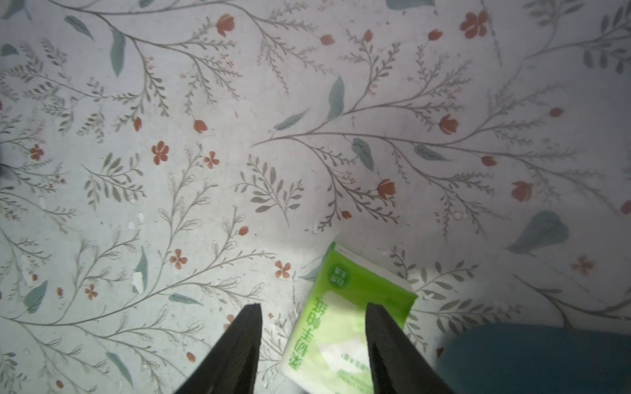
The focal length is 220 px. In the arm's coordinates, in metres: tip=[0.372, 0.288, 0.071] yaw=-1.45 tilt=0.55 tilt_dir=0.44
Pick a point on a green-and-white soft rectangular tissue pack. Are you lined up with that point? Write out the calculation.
Green-and-white soft rectangular tissue pack: at (325, 361)
Going straight down, the gripper lands at: (323, 293)
Error right in the image ≈ 0.002 m
Error up in the image ≈ -0.034 m
Image right, in the arm's axes = (cos(yaw), sin(yaw)) = (cos(-1.45), sin(-1.45)) = (0.121, -0.993)
Image up, in the arm's axes = (-sin(yaw), cos(yaw)) = (0.993, 0.121)
Move = error right · image right + error up · image up = 0.002 · (0.121, -0.993) + (-0.034) · (0.993, 0.121) = (-0.034, -0.006) m
Goal = tip + move = (0.372, 0.288) + (-0.034, -0.006) = (0.338, 0.282) m
Distance to move = √((-0.034)² + (-0.006)²) = 0.035 m
Lined up (within 0.02 m)? 0.035 ≥ 0.02, so no
